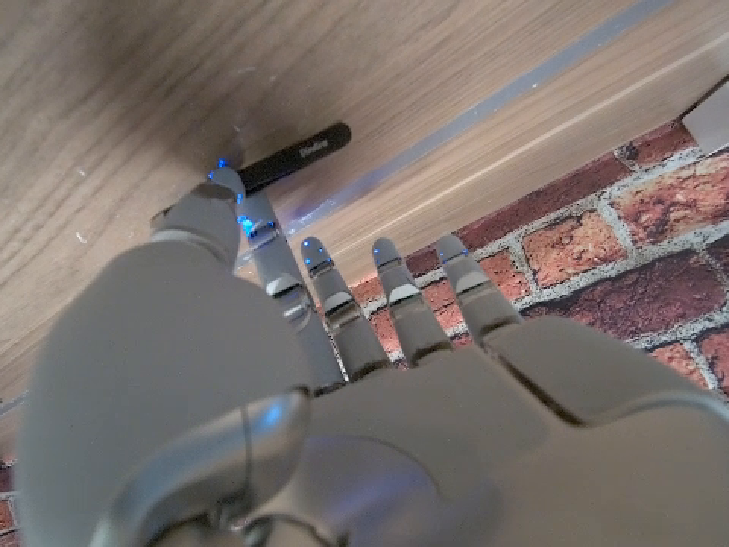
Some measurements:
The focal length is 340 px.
| the tweezer at (289, 157) depth | 138 mm |
| the spot at pixel (433, 222) z-depth | 360 mm |
| the spot at pixel (538, 294) camera depth | 388 mm |
| the spot at pixel (53, 256) camera range | 133 mm |
| camera range to the spot at pixel (0, 310) | 151 mm |
| dist the spot at pixel (0, 488) to the tweezer at (289, 157) | 1070 mm |
| extra camera distance the spot at pixel (0, 488) compared to the spot at pixel (631, 98) | 391 mm |
| distance from camera to the spot at pixel (347, 202) | 218 mm |
